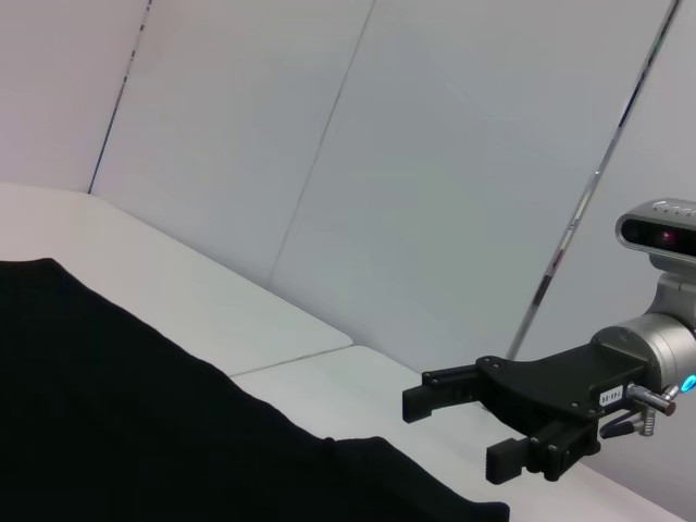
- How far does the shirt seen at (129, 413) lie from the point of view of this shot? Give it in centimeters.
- Approximately 52 cm.
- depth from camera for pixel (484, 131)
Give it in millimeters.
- About 875 mm.
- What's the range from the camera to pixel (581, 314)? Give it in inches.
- Estimated at 33 in.
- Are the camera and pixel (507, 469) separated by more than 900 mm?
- no
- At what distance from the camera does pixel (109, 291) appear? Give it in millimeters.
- 753 mm, roughly.
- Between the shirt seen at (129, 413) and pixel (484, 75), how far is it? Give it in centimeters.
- The distance is about 62 cm.
